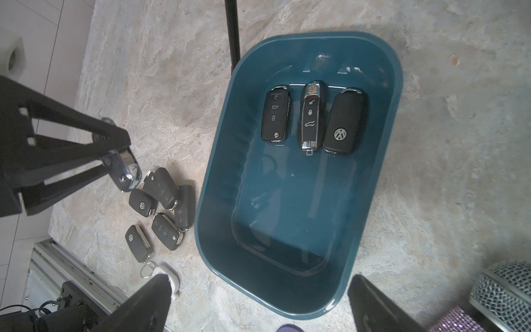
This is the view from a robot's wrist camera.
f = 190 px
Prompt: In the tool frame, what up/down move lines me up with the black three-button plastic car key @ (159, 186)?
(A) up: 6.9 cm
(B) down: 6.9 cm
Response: B

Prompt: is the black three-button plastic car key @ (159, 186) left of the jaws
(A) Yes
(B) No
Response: A

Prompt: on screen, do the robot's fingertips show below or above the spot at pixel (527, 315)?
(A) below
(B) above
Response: B

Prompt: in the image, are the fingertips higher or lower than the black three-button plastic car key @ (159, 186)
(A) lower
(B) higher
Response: A

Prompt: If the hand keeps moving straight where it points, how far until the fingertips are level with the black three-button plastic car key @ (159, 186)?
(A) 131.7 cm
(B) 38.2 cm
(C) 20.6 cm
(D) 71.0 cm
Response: C

